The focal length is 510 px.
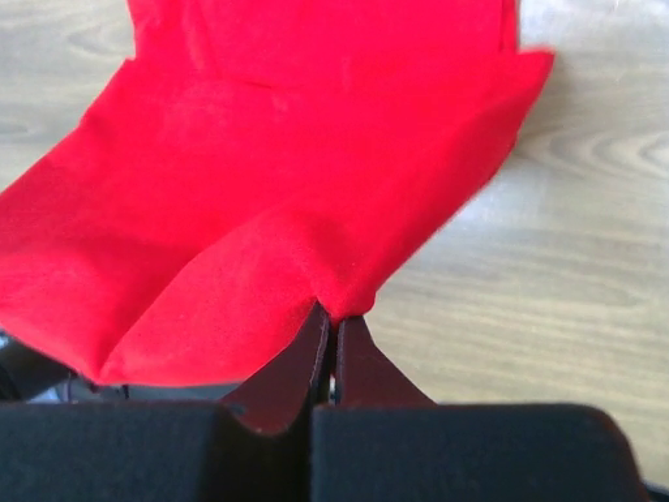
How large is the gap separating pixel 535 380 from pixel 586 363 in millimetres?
32

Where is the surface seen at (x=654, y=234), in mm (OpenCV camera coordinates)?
(153, -8, 236)

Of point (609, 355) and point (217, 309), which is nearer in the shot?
point (217, 309)

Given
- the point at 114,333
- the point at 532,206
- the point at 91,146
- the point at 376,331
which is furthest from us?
the point at 376,331

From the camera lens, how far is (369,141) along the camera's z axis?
0.271 m

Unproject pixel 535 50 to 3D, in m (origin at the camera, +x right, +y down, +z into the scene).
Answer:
(0.094, -0.094, 0.233)

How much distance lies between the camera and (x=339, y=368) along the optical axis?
96 mm

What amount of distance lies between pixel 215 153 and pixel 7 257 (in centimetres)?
12.2

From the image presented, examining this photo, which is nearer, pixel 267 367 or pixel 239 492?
pixel 239 492

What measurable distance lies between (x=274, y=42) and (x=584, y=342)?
0.241 metres

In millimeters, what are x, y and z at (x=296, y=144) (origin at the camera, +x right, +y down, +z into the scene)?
(-21, -61, 294)

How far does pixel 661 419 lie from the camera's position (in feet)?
0.873

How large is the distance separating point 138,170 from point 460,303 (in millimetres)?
205

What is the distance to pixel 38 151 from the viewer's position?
45.2 cm

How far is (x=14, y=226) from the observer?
10.02 inches

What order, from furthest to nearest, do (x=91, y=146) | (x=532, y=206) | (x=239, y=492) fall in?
(x=91, y=146) > (x=532, y=206) > (x=239, y=492)

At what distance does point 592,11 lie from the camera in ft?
0.710

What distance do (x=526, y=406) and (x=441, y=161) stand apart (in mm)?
162

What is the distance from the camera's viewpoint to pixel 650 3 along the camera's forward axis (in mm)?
205

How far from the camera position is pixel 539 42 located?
23.1 cm

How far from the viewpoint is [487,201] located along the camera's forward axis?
0.890 feet

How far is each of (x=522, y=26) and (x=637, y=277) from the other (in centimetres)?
13.4

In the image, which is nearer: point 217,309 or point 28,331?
point 217,309
